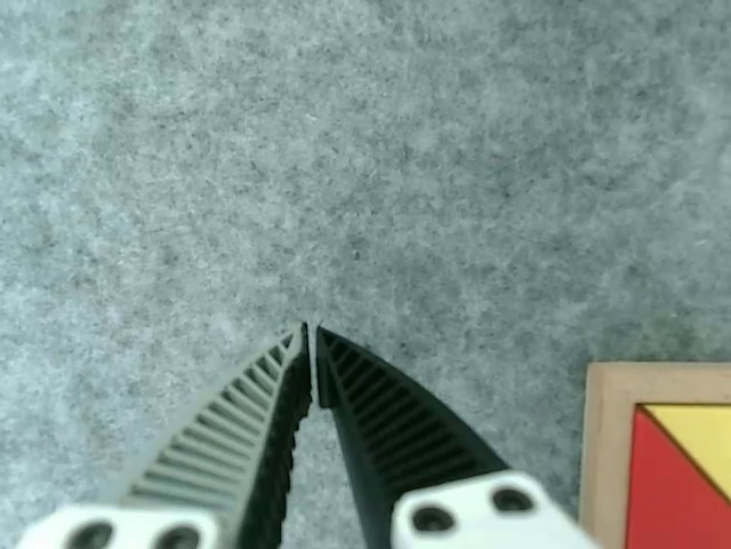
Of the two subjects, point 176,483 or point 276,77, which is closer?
point 176,483

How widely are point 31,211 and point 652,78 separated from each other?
0.18 m

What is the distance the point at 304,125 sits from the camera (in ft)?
0.48

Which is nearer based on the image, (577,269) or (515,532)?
(515,532)

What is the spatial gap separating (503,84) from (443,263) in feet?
0.18

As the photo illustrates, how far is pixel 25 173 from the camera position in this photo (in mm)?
145

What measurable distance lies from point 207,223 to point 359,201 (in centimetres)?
4.4

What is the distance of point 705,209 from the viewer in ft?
0.49

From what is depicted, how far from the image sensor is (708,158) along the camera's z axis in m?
0.15

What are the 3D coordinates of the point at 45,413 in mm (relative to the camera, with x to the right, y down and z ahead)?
(-93, 40, 152)

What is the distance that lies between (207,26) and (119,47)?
2.5 centimetres

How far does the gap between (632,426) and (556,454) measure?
0.02 m

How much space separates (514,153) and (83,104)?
12.2cm

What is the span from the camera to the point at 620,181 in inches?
5.90

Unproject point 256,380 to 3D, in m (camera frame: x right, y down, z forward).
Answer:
(-0.023, 0.022, 0.110)

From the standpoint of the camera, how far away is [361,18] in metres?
0.14

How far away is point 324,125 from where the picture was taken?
0.15m

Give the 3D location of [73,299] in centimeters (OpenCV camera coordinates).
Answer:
(-8.4, 0.7, 14.9)

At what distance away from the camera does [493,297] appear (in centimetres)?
15.1

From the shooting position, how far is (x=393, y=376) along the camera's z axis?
107 mm

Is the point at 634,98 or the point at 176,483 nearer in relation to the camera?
the point at 176,483
